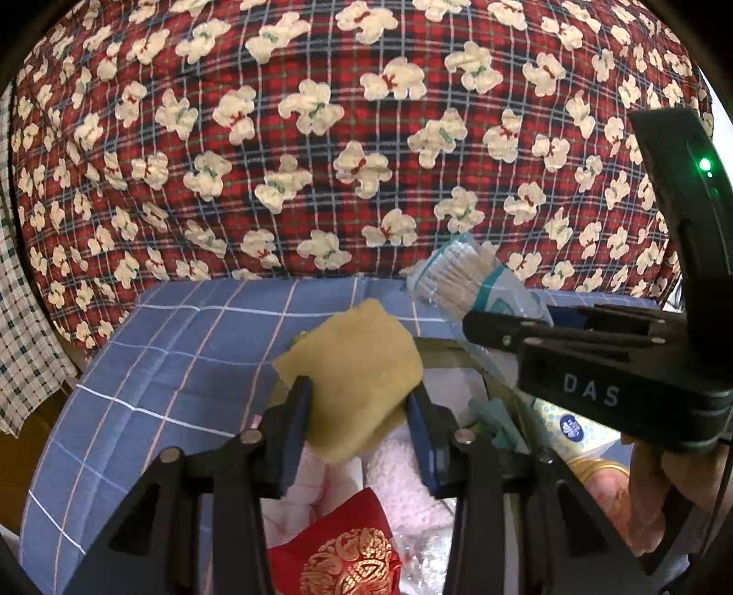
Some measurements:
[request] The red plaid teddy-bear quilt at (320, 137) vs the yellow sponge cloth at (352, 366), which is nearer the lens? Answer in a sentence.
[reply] The closer one is the yellow sponge cloth.
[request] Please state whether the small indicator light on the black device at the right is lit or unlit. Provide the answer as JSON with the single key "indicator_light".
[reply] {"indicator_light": "lit"}
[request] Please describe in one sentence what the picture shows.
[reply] Two black grippers hold a tan cloth and a clear packet of thin sticks above a tray of assorted items on a blue checked cloth, with a red plaid teddy-bear fabric behind.
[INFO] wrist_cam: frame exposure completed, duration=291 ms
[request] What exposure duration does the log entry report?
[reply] 291 ms
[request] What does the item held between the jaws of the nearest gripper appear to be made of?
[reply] Soft fabric
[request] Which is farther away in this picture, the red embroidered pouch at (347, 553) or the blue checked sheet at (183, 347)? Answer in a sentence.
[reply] The blue checked sheet sits farther back.
